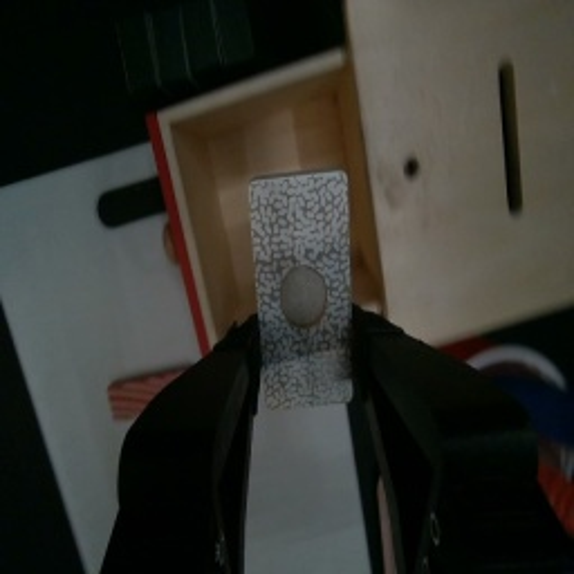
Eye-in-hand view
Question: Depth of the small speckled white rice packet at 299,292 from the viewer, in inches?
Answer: 5.2 in

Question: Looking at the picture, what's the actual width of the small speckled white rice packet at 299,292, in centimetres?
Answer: 3.4 cm

